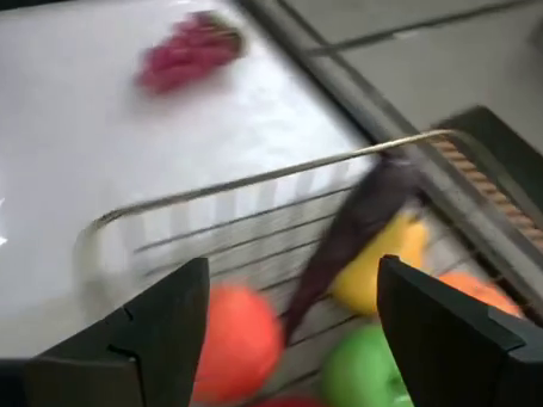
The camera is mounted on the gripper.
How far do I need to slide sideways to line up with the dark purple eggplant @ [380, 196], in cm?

6.3 cm right

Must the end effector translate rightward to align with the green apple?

Yep

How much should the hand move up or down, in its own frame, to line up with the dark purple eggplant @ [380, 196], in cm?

2.2 cm down

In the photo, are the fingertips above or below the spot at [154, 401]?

Above

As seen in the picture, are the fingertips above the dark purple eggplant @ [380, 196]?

Nope

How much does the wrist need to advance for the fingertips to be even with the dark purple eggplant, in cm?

14.3 cm

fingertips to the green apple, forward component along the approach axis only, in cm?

8.4 cm

